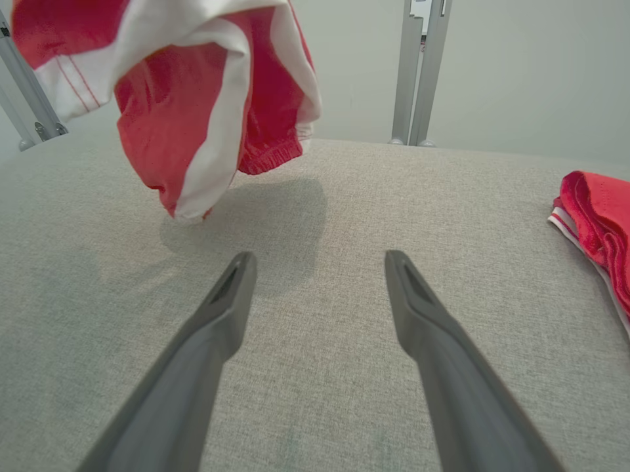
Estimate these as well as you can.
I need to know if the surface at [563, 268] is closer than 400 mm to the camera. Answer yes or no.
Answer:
yes
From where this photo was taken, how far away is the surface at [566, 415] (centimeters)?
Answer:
17.3 cm
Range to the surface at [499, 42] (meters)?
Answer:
0.554 m
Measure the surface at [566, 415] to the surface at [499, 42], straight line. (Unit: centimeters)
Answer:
60.6 cm
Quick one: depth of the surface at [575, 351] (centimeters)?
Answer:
19.7 cm
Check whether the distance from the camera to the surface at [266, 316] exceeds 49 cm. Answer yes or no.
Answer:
no
